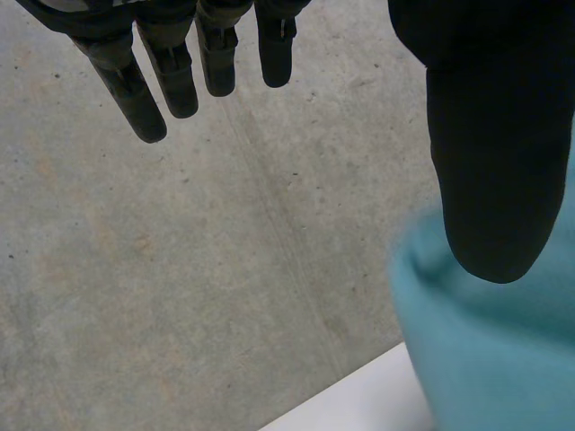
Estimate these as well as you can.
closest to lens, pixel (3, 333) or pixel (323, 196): Pixel (3, 333).
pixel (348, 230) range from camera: 76.0 centimeters.
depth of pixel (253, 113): 72.6 centimeters.
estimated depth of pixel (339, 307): 73.7 centimeters.
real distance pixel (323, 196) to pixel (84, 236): 46.0 centimeters.
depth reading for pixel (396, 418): 55.3 centimeters.
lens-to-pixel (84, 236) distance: 61.3 centimeters.
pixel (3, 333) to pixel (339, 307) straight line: 59.3 centimeters.
